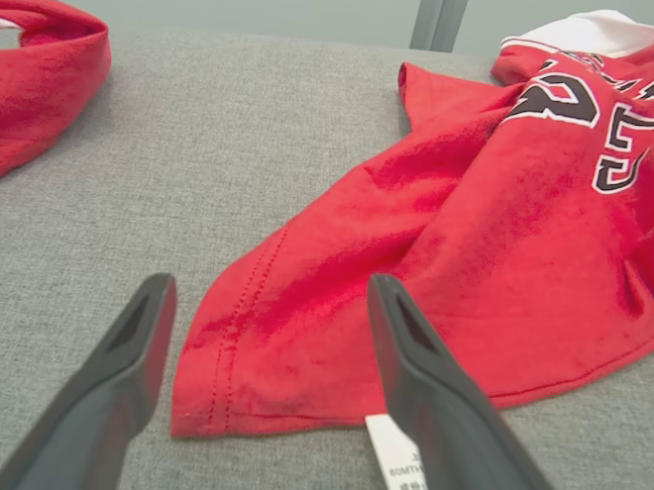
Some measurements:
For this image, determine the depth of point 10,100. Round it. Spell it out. twenty centimetres
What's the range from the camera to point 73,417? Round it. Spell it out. six centimetres
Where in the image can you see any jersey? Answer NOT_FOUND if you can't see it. 465,249
